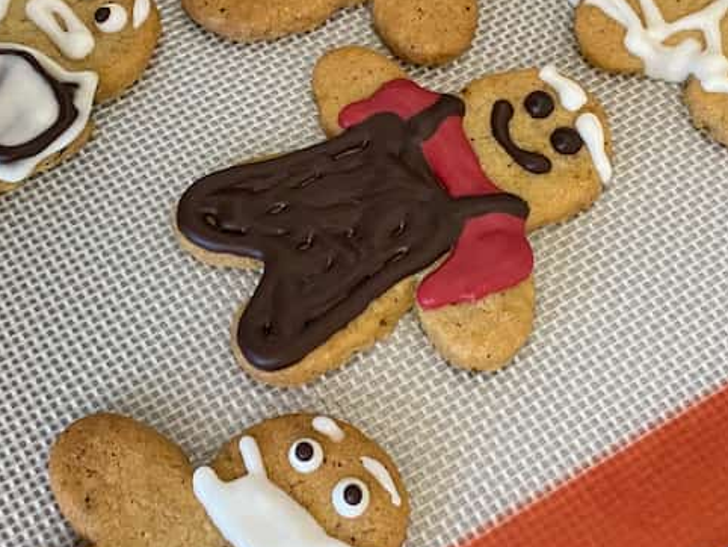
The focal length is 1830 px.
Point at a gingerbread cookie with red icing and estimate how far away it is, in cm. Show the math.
Position in the image: (402, 215)
Edge pixels: (234, 324), (607, 124)
Size in pixels = √((607 − 234)² + (324 − 124)²) = 423 px
Actual size ≈ 8.5 cm
Distance from the camera = focal length × actual size ÷ size in pixels = 1830 × 8.5 ÷ 423 = 36.8 cm
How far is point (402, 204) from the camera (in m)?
0.368
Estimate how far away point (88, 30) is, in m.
0.382
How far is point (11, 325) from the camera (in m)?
0.366
